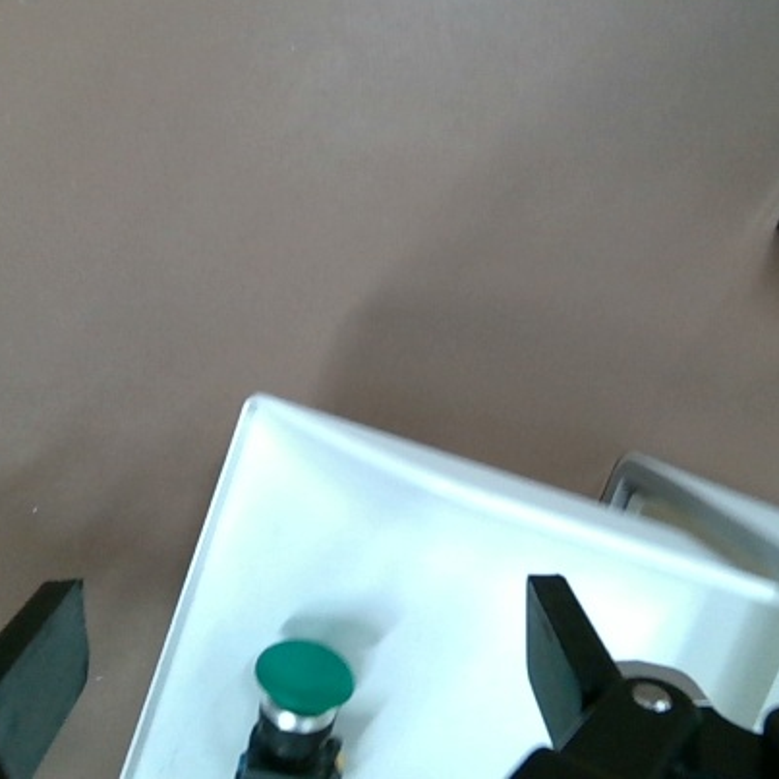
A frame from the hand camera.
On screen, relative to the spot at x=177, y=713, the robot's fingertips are higher.
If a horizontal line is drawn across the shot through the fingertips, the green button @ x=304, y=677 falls below it.
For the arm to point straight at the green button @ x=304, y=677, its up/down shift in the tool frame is 91 mm down.
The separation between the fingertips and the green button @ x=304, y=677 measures 144 mm.
